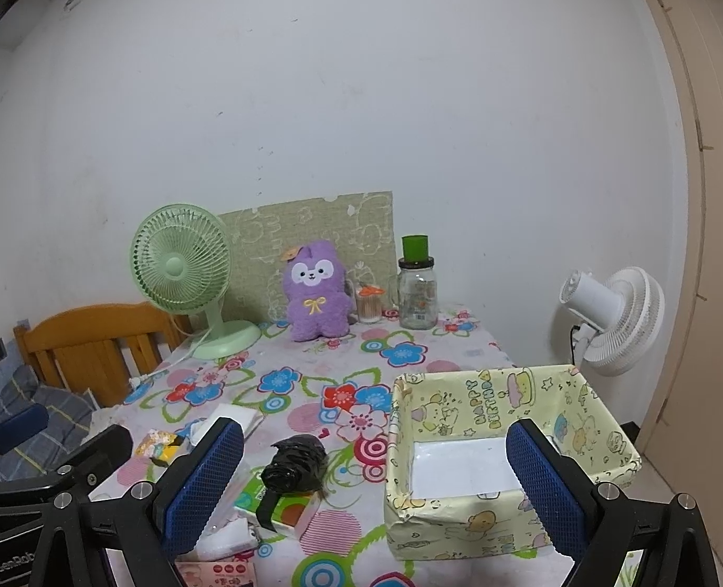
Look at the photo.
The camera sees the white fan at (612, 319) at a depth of 60.2cm.
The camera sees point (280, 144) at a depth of 68.8cm.
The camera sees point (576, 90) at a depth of 62.5cm.
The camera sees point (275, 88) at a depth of 64.6cm.
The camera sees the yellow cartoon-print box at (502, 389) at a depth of 29.8cm.
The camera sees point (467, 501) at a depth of 16.1cm.
